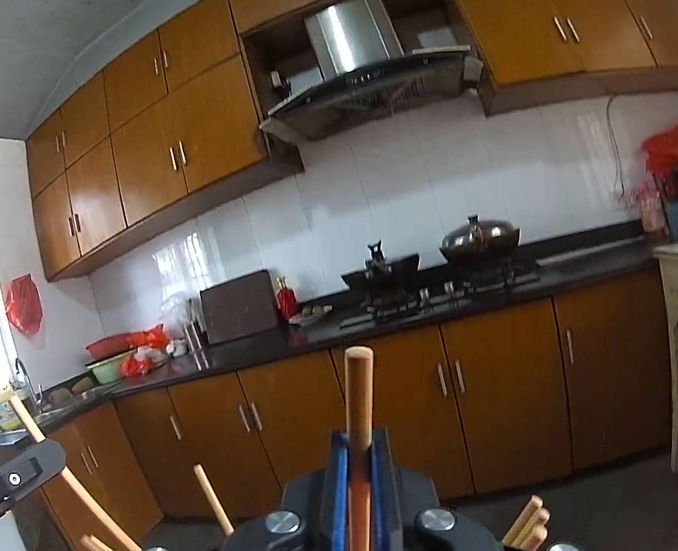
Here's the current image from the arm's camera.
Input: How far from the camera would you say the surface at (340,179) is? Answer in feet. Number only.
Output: 6.2
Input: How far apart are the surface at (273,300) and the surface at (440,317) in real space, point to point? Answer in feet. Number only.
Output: 3.1
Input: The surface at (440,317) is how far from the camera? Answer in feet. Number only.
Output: 4.1
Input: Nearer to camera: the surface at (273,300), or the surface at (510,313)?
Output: surface at (510,313)
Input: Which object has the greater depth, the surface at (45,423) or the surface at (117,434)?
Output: surface at (117,434)
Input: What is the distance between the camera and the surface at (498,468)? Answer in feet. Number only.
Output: 4.1
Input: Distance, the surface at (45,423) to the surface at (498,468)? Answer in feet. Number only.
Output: 6.0
